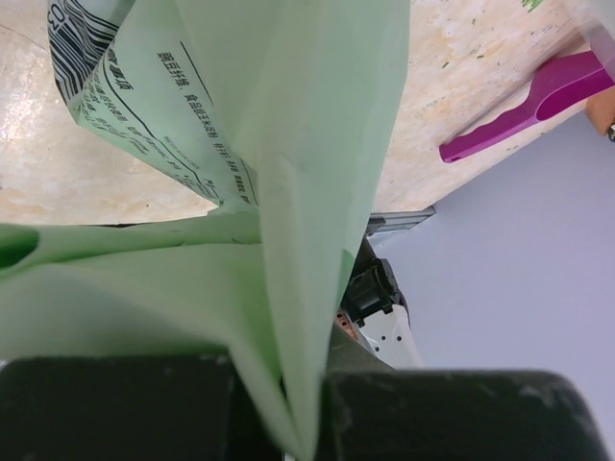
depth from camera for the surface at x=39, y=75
7.1 inches.
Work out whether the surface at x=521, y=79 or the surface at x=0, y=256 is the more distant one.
The surface at x=521, y=79.
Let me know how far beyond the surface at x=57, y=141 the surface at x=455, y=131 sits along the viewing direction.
10.8 inches.
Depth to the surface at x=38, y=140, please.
8.5 inches.
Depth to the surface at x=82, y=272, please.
2.7 inches.
